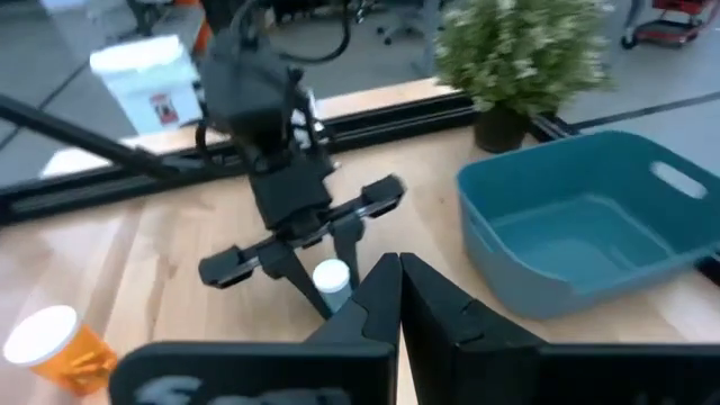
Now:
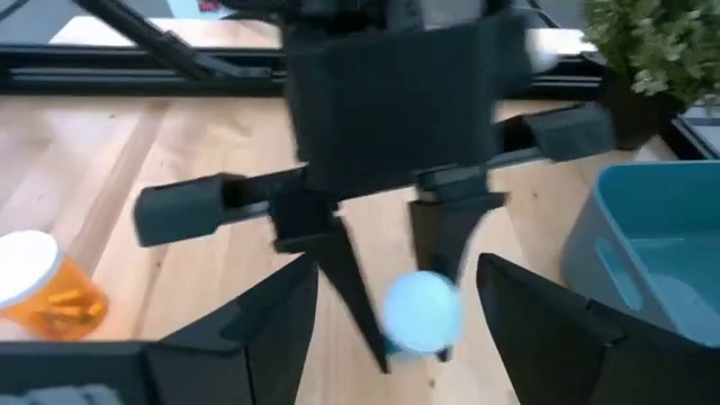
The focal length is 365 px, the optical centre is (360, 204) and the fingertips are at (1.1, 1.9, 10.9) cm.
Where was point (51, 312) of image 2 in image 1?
[73, 372]
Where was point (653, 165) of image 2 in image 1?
[492, 159]
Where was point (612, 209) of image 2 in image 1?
[472, 198]
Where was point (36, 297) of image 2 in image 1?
[62, 355]
